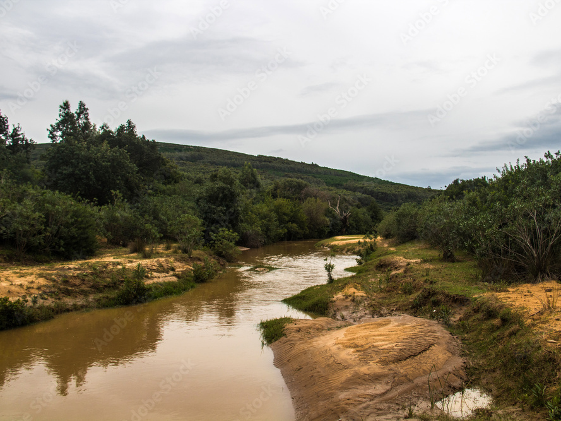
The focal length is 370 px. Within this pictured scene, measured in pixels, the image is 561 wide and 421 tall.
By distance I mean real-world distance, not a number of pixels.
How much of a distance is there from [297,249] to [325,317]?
27.6 metres

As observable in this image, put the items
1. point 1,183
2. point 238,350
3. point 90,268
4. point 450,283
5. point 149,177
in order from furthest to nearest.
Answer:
point 149,177 → point 1,183 → point 90,268 → point 450,283 → point 238,350

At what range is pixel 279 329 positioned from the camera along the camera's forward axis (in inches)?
421

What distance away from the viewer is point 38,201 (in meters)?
17.4

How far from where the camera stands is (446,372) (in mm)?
6832

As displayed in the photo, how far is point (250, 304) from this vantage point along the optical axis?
1484cm

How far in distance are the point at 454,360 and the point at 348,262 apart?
20.1m

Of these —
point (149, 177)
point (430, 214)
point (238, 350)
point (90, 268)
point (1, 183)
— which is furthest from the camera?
point (149, 177)

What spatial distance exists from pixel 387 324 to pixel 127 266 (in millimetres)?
12001

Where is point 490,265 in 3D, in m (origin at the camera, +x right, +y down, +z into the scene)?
(6.65, 1.74, 11.60)

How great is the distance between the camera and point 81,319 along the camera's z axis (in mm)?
12417

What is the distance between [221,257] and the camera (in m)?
26.2

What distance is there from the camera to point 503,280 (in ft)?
34.6

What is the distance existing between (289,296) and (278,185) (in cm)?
4683

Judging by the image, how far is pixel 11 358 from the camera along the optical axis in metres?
9.31

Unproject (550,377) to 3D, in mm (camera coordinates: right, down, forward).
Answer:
(4045, 2505, 5464)

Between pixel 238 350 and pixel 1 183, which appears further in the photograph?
pixel 1 183

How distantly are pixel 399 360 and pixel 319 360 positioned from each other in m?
1.72

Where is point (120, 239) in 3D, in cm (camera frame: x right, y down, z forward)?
(-1030, 187, 2429)

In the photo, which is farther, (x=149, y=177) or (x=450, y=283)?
(x=149, y=177)

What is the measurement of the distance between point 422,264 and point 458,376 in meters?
10.3

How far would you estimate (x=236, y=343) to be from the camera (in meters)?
10.3

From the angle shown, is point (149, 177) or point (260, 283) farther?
point (149, 177)
